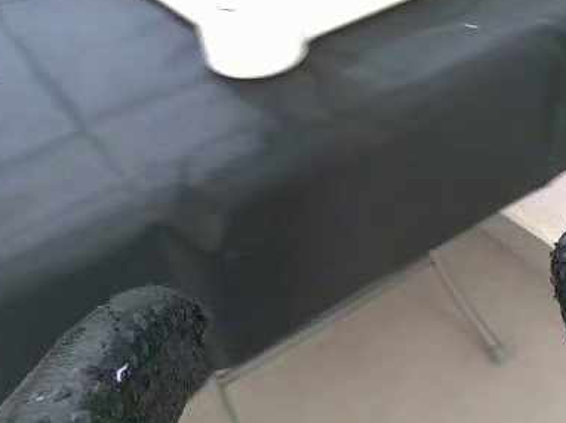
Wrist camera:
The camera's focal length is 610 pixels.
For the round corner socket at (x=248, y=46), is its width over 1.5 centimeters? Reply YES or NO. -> YES
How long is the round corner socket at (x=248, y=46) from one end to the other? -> ~5.7 centimeters
